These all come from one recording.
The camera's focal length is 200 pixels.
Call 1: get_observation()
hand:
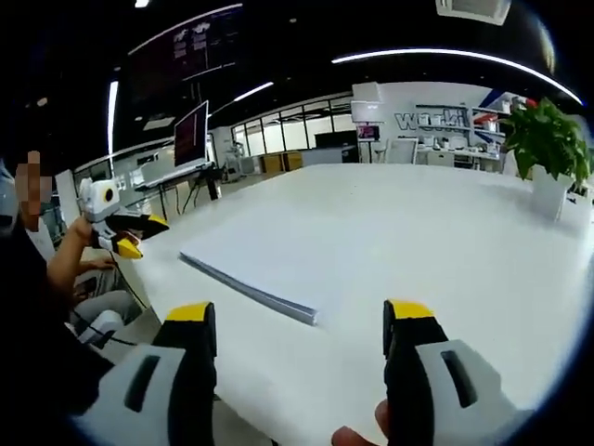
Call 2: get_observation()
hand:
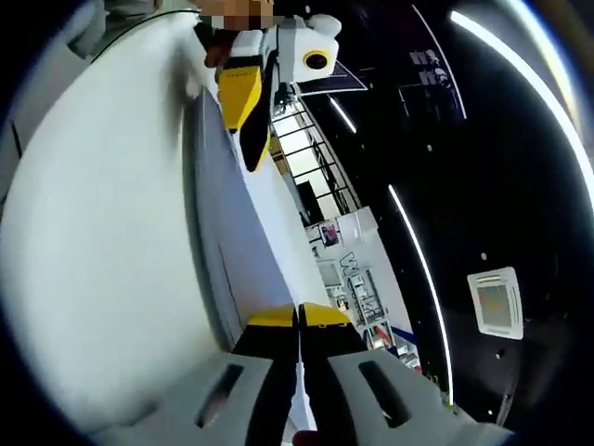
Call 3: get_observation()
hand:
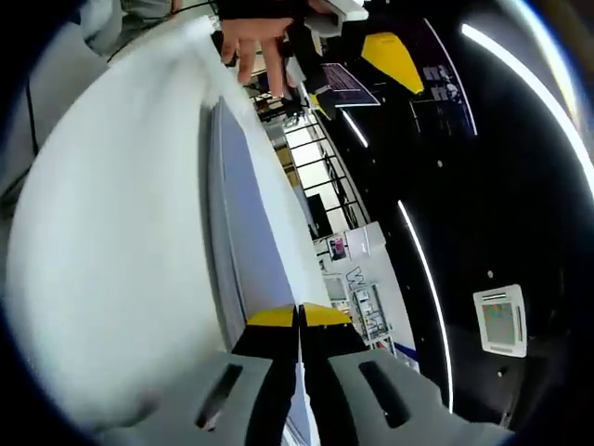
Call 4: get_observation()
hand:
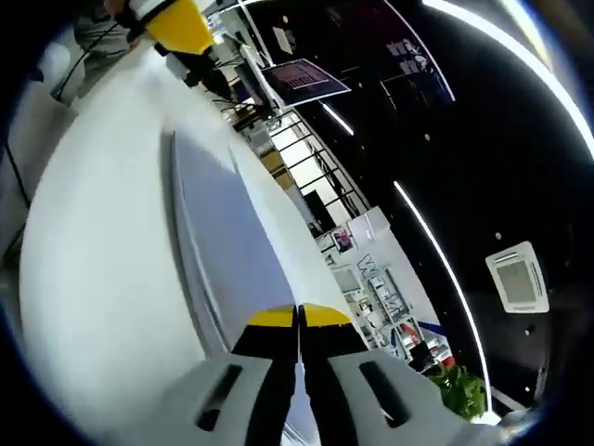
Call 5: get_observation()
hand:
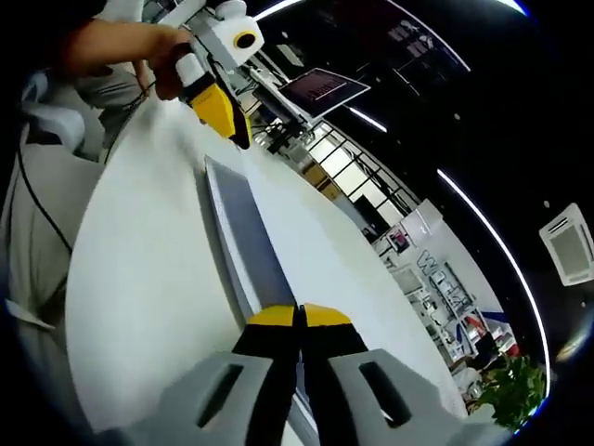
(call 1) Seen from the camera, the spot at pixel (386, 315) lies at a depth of 95 mm.
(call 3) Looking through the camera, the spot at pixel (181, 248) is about 84 mm away.
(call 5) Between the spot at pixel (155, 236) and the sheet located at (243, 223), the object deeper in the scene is the sheet located at (243, 223).
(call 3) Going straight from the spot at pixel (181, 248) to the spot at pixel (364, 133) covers 4858 mm.
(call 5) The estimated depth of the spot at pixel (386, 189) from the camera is 5233 mm.
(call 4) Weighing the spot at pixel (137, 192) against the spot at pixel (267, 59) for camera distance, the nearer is the spot at pixel (137, 192).
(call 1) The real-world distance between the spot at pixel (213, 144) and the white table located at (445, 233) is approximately 6400 mm.
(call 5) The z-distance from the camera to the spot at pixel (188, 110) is 294 mm.
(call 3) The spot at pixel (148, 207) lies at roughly 68 mm from the camera.
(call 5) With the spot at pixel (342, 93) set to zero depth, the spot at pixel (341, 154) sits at 4902 mm.
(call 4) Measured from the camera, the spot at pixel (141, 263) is 80 mm away.
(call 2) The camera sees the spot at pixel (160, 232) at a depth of 75 mm.
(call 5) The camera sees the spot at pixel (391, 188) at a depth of 5182 mm.
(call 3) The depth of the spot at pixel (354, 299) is 4685 mm.
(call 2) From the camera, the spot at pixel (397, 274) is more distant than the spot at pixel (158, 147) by 4697 mm.
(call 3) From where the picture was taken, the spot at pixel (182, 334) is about 61 mm away.
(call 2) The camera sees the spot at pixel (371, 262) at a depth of 5011 mm.
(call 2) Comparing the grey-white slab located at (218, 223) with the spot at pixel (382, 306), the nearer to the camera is the grey-white slab located at (218, 223).
